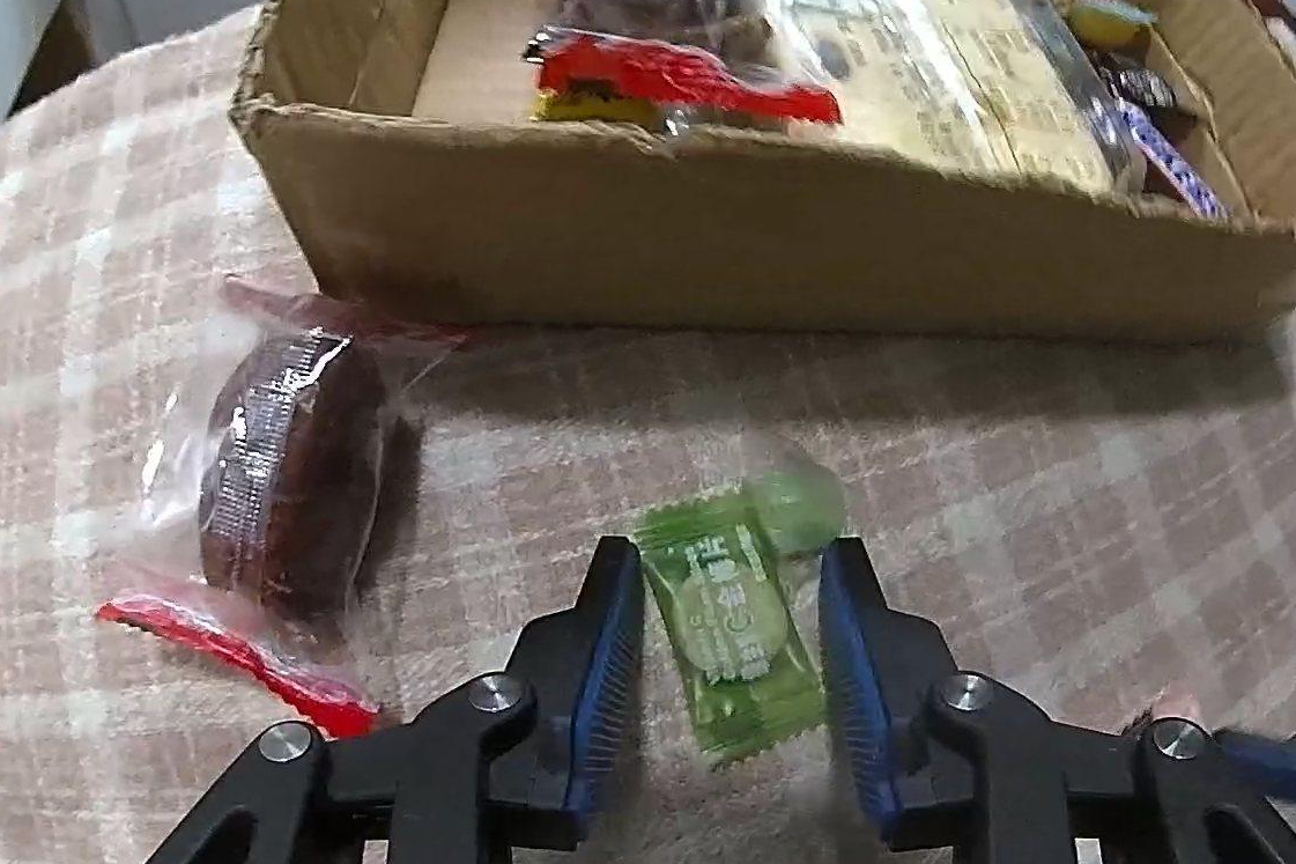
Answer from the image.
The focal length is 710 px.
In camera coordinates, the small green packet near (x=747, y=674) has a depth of 11.7 centimeters.
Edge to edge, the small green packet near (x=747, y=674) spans 2.2 centimeters.
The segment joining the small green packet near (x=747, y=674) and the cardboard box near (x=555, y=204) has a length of 8.4 centimeters.
